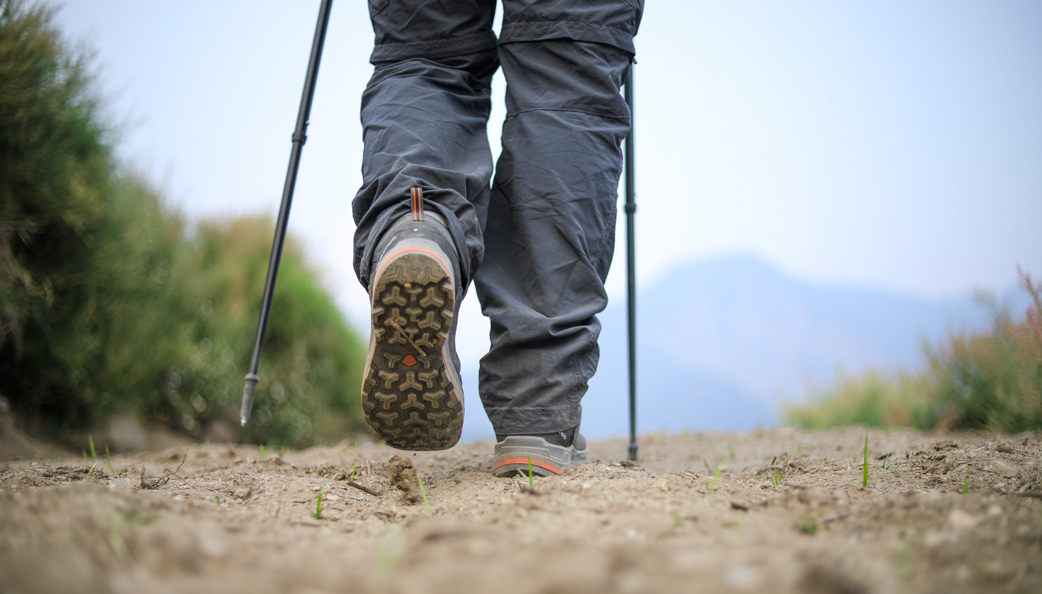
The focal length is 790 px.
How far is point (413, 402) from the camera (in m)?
0.917
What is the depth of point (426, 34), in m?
1.060
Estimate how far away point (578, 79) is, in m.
1.022
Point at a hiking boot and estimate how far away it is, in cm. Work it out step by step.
Position in the image: (414, 337)
Opposite edges: (411, 449), (414, 208)
Span in pixels = √((414 − 411)² + (449 − 208)²) = 241 px
Physical span ≈ 27.0 cm
Distance from the camera = focal length × physical span / span in pixels = 790 × 27.0 / 241 = 88.5 cm
